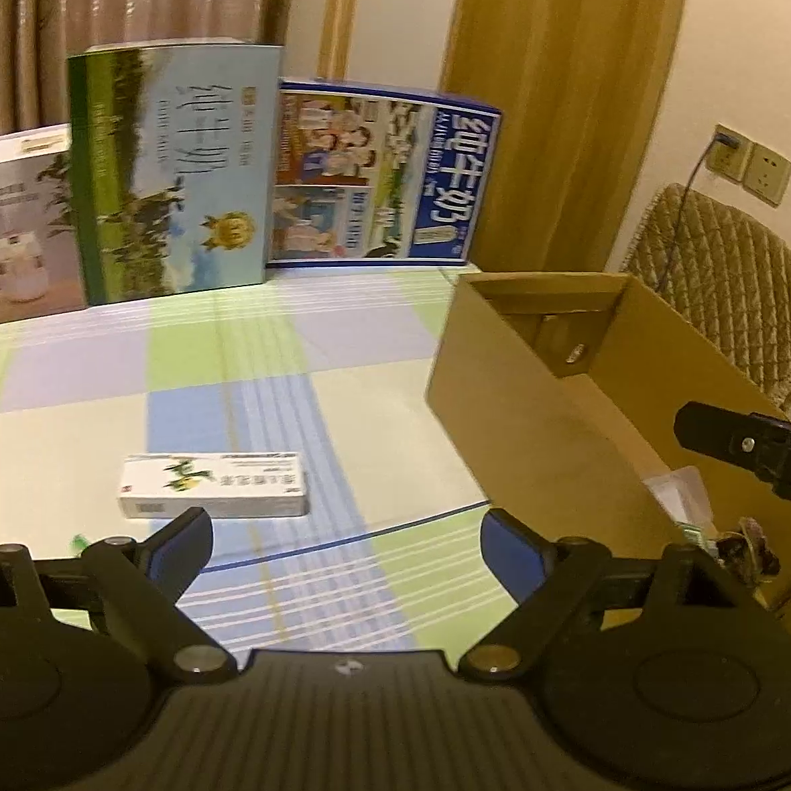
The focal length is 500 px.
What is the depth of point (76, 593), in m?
0.082
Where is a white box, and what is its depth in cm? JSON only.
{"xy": [161, 484], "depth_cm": 31.2}
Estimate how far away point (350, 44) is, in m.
0.787
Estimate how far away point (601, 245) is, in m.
0.919
